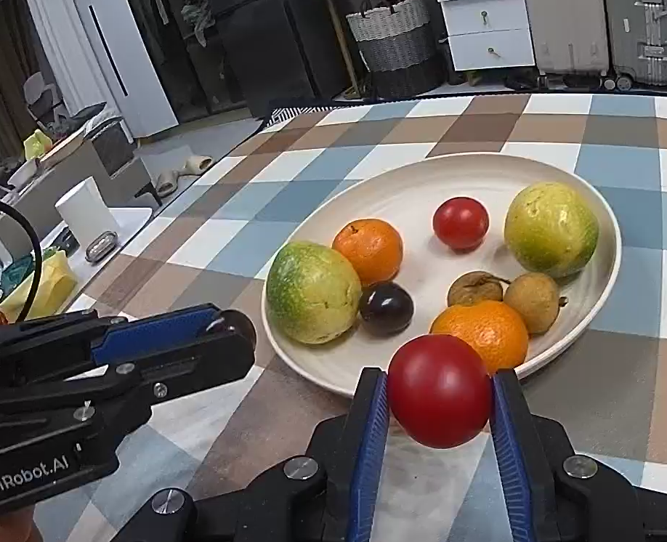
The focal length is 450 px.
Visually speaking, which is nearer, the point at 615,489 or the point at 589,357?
the point at 615,489

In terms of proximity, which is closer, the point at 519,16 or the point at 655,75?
the point at 655,75

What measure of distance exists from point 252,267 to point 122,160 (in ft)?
6.165

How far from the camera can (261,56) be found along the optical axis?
231.1 centimetres

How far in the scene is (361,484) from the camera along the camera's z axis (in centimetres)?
7.6

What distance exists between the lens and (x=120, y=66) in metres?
3.117

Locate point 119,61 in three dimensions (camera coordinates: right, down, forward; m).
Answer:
(-1.860, -1.666, 3.084)

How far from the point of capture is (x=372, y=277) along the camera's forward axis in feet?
0.803

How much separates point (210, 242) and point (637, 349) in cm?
35.2

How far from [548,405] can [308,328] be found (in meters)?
0.116

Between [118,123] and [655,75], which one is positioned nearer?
[655,75]

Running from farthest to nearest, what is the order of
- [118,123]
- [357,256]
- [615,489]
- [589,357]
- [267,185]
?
[118,123] → [267,185] → [357,256] → [589,357] → [615,489]

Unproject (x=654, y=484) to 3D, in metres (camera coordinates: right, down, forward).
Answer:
(0.112, 0.080, 0.117)

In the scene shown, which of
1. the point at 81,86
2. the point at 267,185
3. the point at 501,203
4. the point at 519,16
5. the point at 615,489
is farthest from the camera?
the point at 81,86

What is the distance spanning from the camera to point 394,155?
0.398 metres

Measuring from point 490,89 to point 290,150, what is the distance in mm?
1589

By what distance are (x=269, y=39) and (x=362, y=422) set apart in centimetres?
249.6

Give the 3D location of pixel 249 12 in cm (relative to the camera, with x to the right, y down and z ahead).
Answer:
(-53.4, -139.2, 213.3)

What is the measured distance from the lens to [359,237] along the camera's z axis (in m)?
0.244

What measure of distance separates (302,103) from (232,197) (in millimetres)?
2121

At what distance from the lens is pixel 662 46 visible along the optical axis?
1179 millimetres

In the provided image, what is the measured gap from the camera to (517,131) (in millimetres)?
357

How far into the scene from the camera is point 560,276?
0.195 m
